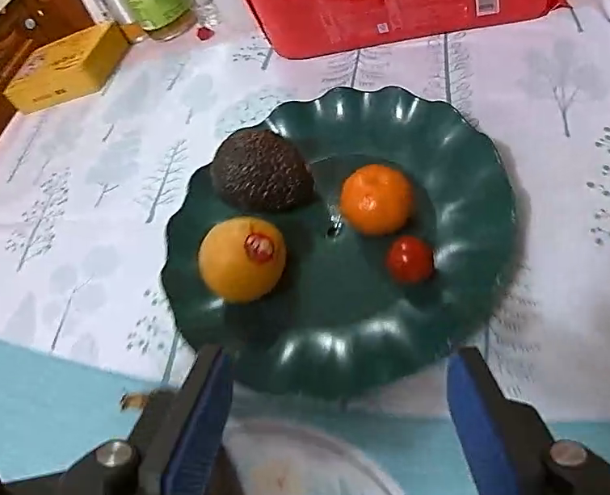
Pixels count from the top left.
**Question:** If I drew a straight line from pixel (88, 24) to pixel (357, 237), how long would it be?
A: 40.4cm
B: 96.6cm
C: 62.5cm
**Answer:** C

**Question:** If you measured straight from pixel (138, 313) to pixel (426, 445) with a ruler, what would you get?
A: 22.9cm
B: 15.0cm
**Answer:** A

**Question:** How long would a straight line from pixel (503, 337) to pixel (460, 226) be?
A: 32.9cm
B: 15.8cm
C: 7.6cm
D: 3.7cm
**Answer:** C

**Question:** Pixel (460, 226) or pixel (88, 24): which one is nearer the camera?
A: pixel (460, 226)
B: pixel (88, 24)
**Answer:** A

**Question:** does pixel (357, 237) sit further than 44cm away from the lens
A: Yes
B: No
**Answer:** B

